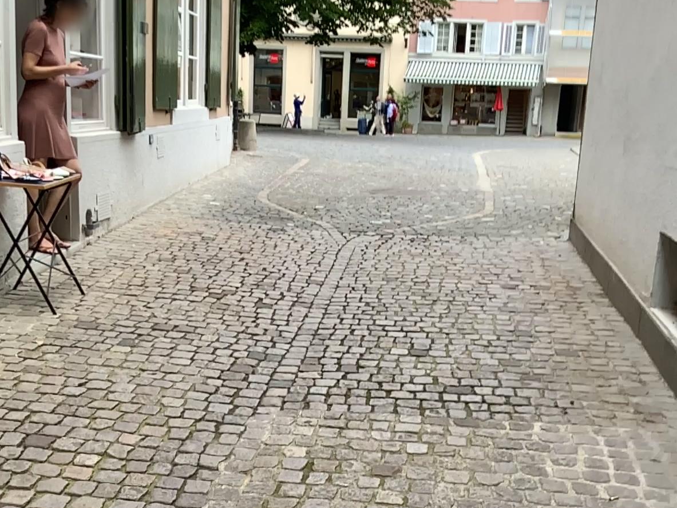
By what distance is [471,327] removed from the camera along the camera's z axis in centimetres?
482

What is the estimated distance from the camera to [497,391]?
390 centimetres

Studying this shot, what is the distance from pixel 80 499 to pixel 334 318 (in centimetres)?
231

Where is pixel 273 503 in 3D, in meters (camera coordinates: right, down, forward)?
(-0.20, 0.78, 2.82)

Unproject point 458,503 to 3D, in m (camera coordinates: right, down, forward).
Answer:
(0.38, 0.79, 2.85)

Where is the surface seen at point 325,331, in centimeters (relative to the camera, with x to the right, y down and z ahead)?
(-7, 40, 470)

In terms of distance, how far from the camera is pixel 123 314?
4.77 m

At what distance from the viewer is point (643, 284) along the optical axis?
4.76 m

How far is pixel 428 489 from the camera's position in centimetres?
294

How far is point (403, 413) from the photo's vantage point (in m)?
3.63

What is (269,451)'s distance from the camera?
10.5 ft

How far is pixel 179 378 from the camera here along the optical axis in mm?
3918

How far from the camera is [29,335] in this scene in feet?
14.1
